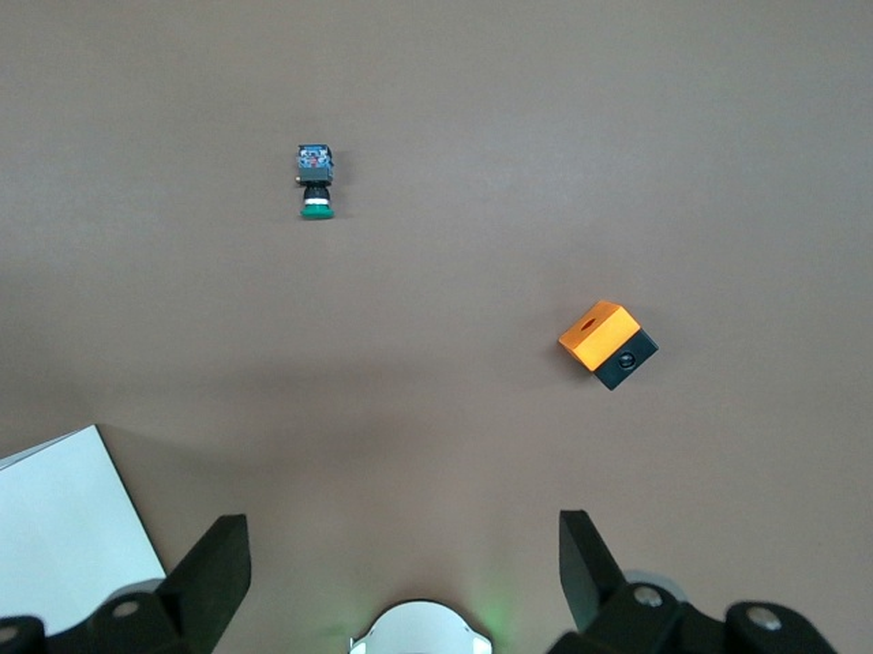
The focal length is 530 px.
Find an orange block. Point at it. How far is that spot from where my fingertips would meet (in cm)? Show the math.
Where the fingertips would meet: at (404, 521), depth ≈ 16.4 cm
Orange block: at (607, 326), depth ≈ 57.1 cm
Forward = object depth - fingertip depth = 57.1 - 16.4 = 40.7 cm
Right of the fingertips ≈ 19.3 cm
Down from the fingertips ≈ -6.3 cm
Straight-line distance = √(forward² + right² + down²) = √(40.7² + 19.3² + (-6.3)²) = 45.5 cm
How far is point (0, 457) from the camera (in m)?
0.664
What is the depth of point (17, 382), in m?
0.651
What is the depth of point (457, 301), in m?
0.644
